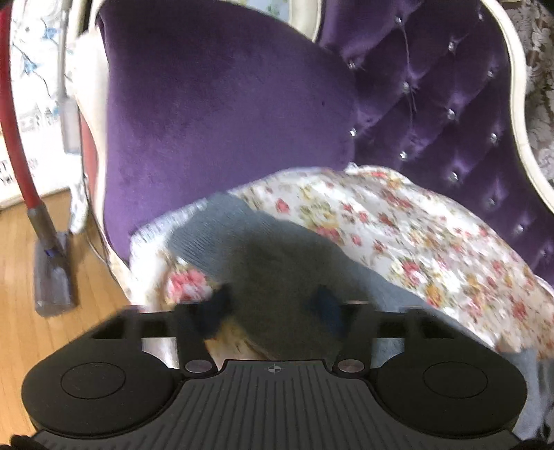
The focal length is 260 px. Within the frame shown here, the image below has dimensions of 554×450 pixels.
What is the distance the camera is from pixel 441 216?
1.070 feet

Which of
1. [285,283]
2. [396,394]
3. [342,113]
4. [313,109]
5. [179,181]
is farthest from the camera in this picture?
[342,113]

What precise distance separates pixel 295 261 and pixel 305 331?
5.1 cm

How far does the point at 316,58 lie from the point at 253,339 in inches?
12.56

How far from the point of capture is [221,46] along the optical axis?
18.1cm

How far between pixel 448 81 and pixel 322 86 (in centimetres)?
24.2

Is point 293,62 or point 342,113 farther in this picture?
point 342,113

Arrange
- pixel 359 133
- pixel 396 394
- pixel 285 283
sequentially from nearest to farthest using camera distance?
pixel 396 394
pixel 285 283
pixel 359 133

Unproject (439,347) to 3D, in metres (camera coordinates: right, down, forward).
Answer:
(0.050, 0.035, 0.060)

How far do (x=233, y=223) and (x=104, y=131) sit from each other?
0.425 feet

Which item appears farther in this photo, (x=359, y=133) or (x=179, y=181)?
(x=359, y=133)

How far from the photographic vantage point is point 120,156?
0.169 meters

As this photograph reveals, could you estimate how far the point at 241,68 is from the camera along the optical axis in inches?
7.86

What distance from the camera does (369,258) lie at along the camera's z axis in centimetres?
20.8

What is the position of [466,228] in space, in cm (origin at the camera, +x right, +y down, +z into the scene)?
(29.1, -0.3, 30.8)

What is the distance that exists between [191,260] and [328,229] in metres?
0.119

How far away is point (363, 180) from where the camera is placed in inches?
13.32

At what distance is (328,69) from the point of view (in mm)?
290

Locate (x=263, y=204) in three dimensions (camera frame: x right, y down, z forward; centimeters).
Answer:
(-0.9, -2.3, 22.2)

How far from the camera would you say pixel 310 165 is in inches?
12.14

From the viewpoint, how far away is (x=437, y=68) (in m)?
0.294

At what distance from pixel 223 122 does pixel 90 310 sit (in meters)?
0.535

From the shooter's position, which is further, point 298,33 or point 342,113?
point 342,113
